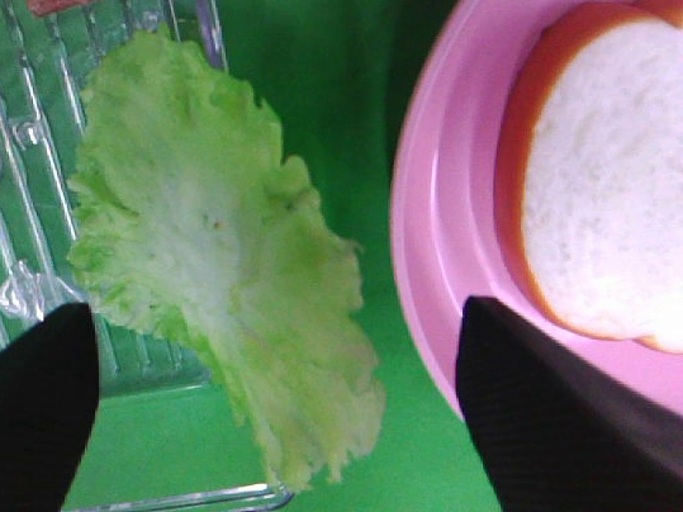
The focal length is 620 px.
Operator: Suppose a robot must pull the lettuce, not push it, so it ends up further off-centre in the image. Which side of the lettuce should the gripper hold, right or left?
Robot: Left
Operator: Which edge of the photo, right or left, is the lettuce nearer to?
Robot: Left
